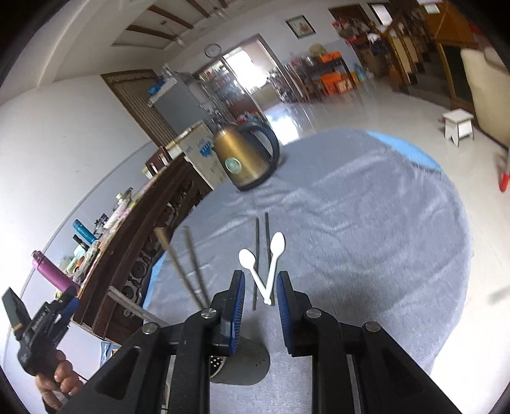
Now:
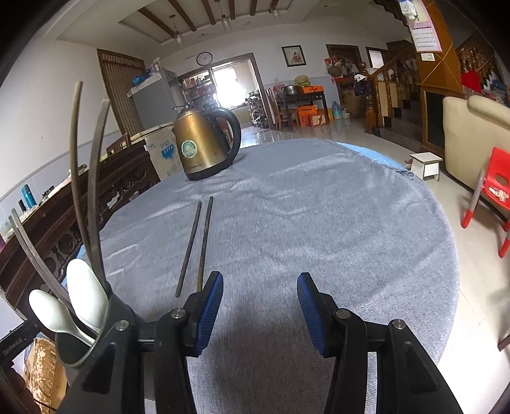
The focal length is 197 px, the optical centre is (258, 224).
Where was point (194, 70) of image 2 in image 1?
[206, 64]
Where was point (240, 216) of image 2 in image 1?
[294, 233]
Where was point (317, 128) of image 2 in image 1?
[346, 94]
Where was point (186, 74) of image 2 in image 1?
[200, 69]
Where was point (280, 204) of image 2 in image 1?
[326, 219]
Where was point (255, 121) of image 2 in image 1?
[283, 97]
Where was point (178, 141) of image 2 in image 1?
[221, 158]
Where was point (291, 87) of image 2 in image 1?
[308, 58]
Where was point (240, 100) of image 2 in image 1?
[262, 81]
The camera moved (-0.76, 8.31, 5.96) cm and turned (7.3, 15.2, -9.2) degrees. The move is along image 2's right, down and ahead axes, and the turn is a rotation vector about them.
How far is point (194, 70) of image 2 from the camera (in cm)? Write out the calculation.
In image 1: (206, 64)
Lens distortion: too large to triangulate
Depth by eye: about 327.3 cm
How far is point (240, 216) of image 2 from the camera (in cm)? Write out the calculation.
In image 1: (294, 233)
Lens distortion: small
With the camera's turn undone = (294, 233) rotated by (-7.3, -15.2, 9.2) degrees = (238, 260)
Disparity in y = 260 - 216 = 44 px
Pixels from centre = 260 - 224 = 36 px
Depth = (focal length * move down - pixels from centre * move ahead) / disparity = (197 * 8.31 - 36 * 5.96) / 44 = (1637.07 - 214.56) / 44 = 1422.51 / 44 = 32.3 cm
